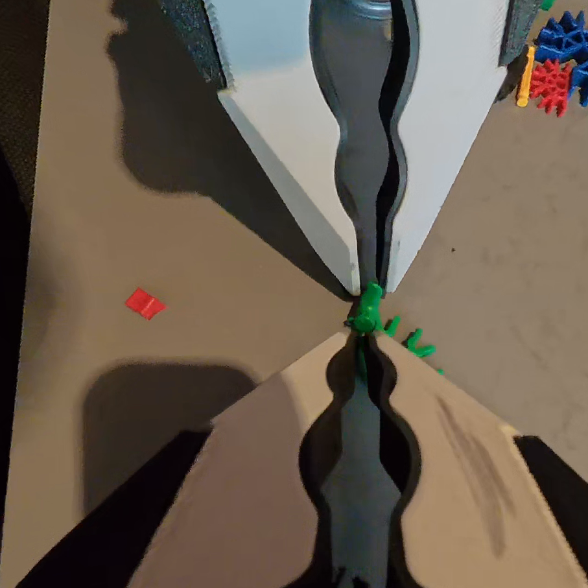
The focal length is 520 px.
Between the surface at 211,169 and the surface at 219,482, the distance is 0.12 m.
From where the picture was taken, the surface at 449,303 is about 0.17 m away.
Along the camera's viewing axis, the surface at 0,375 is 0.24 m out.
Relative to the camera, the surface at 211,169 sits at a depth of 0.18 m.
